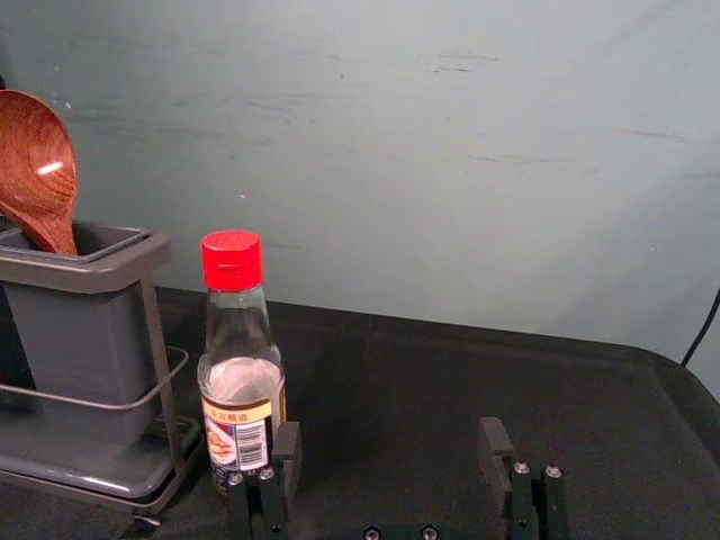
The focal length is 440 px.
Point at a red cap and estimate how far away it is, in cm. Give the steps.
Position in the image: (231, 252)
Endpoints: (230, 230), (233, 290)
Size in pixels = sqrt((233 - 230)^2 + (290 - 230)^2) = 60 px
Physical size: about 3.1 cm
Depth = focal length * physical size / size in pixels = 440 * 3.1 / 60 = 22.7 cm
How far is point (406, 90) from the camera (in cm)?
70.7
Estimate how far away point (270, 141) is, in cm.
77.5
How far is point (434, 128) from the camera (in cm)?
72.3
